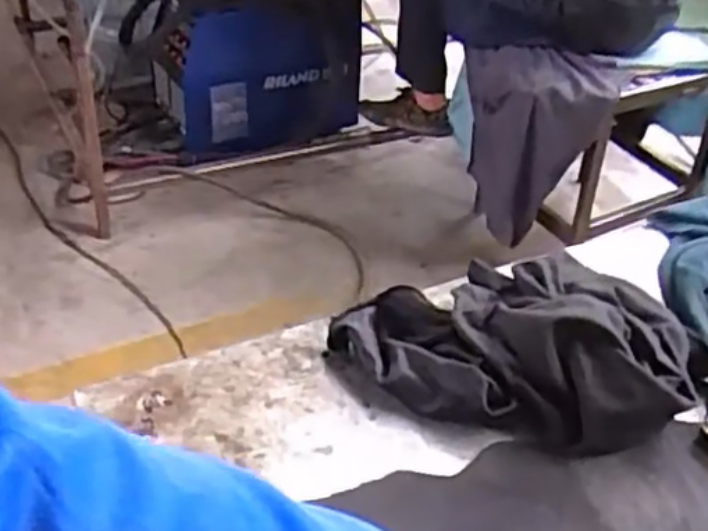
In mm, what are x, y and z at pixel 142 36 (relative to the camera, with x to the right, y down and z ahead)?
(-526, -570, 2152)

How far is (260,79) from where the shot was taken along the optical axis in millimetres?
2093

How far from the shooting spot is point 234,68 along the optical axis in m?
2.051

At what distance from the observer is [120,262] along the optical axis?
1.823 metres

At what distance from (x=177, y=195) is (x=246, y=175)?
6.88 inches

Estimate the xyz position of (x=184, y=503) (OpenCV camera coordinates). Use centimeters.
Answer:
(-5.8, 8.1, 29.3)

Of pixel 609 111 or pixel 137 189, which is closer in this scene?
pixel 609 111

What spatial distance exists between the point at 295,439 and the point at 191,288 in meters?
1.175

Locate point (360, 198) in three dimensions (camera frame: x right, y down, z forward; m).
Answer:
(0.017, -0.158, 2.006)

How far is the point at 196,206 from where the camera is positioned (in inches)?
75.54

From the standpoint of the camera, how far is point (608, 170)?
2110mm

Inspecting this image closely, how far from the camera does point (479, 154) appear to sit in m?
1.803

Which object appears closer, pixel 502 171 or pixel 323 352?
pixel 323 352

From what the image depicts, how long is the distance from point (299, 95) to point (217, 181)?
34.6 centimetres

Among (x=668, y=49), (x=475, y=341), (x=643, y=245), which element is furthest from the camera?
(x=668, y=49)

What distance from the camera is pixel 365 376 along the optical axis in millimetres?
561

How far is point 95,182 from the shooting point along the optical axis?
1888 millimetres

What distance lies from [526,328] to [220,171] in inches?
59.36

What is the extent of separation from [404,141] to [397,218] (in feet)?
0.708

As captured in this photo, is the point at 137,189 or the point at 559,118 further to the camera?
the point at 137,189

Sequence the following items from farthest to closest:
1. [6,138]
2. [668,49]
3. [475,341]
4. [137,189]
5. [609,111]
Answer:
[6,138] → [137,189] → [668,49] → [609,111] → [475,341]

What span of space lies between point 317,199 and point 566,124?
667 millimetres

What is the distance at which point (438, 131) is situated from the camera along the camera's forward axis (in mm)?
2044
